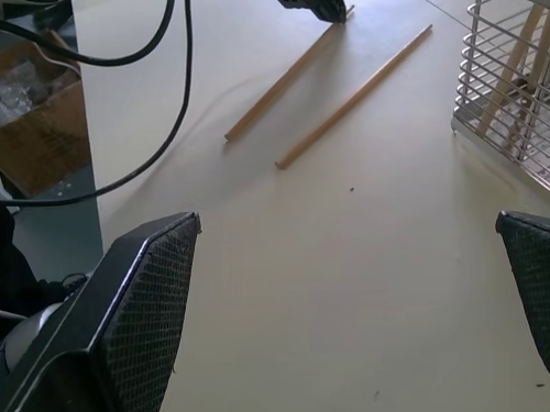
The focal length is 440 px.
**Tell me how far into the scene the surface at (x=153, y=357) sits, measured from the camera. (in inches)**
2.8

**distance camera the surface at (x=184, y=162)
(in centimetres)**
37.9

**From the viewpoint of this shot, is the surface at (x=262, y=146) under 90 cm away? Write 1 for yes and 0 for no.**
1

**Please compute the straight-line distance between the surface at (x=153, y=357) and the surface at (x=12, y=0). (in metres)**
0.269

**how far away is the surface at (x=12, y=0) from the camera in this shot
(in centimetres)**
25.2

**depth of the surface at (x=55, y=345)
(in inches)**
2.3

